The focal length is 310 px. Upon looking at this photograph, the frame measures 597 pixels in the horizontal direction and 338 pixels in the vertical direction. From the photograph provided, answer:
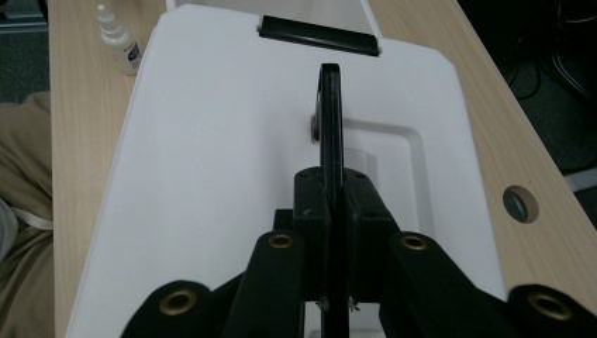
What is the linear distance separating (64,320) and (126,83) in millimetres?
254

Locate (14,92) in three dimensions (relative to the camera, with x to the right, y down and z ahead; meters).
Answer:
(-0.938, -0.258, 1.009)

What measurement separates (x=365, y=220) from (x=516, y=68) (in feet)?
5.936

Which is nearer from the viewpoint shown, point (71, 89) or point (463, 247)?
point (463, 247)

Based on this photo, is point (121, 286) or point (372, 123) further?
point (372, 123)

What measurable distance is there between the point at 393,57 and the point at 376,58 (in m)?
0.010

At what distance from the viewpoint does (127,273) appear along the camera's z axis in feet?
0.297

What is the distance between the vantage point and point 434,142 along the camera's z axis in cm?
14.9

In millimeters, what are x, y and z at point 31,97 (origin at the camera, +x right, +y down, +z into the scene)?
(-372, -101, 425)

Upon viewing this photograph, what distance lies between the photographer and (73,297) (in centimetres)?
28.0

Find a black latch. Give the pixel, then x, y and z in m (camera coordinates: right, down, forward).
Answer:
[318,35], at (0.012, -0.072, 0.164)

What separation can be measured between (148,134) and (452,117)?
0.146 m

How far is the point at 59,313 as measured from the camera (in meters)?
0.274

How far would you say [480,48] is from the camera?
47.6cm

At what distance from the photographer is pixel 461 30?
48.4cm

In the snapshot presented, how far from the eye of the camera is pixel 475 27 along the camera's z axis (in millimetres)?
1296

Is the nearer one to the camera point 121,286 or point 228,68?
point 121,286

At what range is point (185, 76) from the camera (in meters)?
0.132
